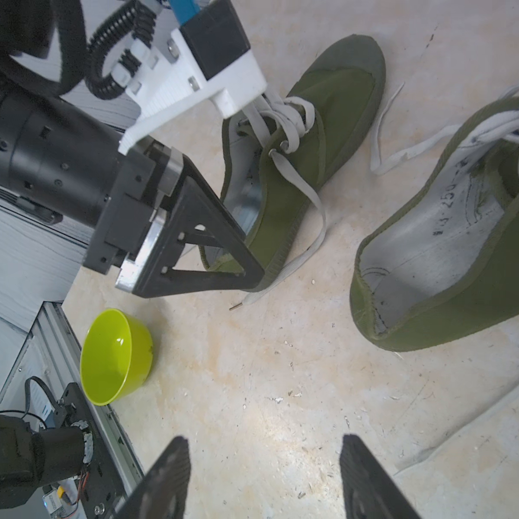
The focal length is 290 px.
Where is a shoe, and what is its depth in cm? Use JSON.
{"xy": [289, 141], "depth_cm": 24.7}
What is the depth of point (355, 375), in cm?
25.4
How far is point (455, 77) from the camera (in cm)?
25.7
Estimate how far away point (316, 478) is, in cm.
25.4
